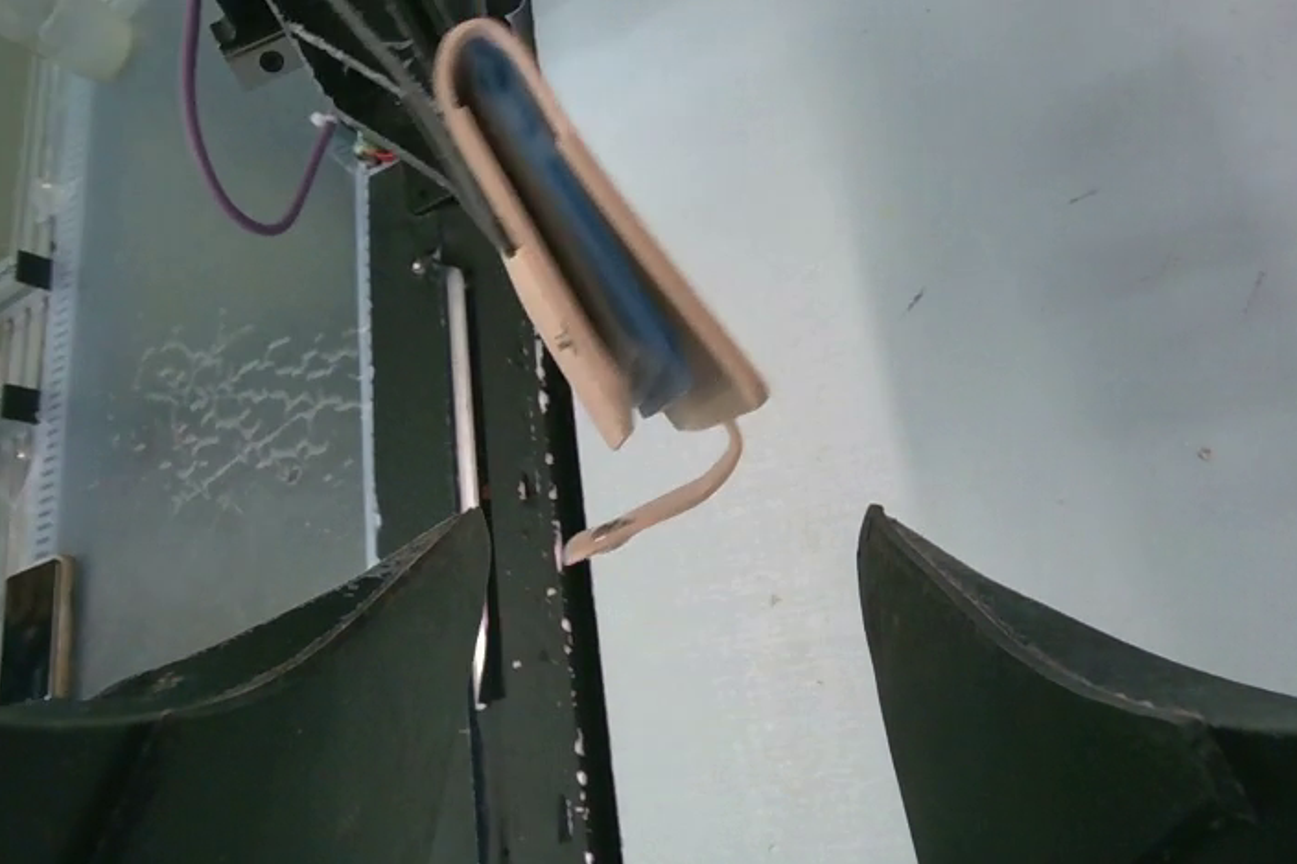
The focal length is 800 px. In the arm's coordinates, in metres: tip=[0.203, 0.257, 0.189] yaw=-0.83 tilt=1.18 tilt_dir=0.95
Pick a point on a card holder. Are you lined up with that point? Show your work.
Card holder: pixel (647, 358)
Spot straight below the gripper: (888, 582)
Error right in the image ~ 0.007 m (measured in the arm's xy plane; from this camera angle, the point appears left of the landing spot)
Error up in the image ~ 0.026 m
Image right, in the arm's axes = (cos(yaw), sin(yaw)) = (cos(-0.83), sin(-0.83)) = (0.675, -0.738)
Image up, in the arm's axes = (-sin(yaw), cos(yaw)) = (0.738, 0.675)
Move = error right * image right + error up * image up = 0.007 * (0.675, -0.738) + 0.026 * (0.738, 0.675) = (0.024, 0.012) m
Goal = tip + move = (0.203, 0.257) + (0.024, 0.012) = (0.227, 0.269) m
Distance to move = sqrt(0.024**2 + 0.012**2) = 0.027 m
Lined up (within 0.02 m)? 0.027 >= 0.02, so no
